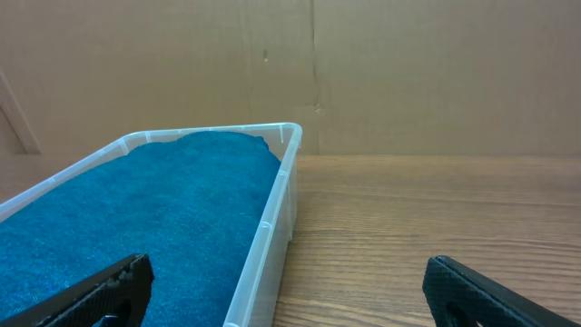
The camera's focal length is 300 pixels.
How much distance separates the camera from the spot at <39, 28>? Use centimetres. Leave out the unit. 68.2
Which object, the spot at <520, 311> or the spot at <430, 241>, has more distance to the camera? spot at <430, 241>
farther from camera: the spot at <44, 48> than the spot at <195, 293>? Answer yes or no. yes
When you look at this picture and think about how far things are from the camera, which would you say is nearer, the spot at <421, 246> or the spot at <353, 14>? spot at <421, 246>
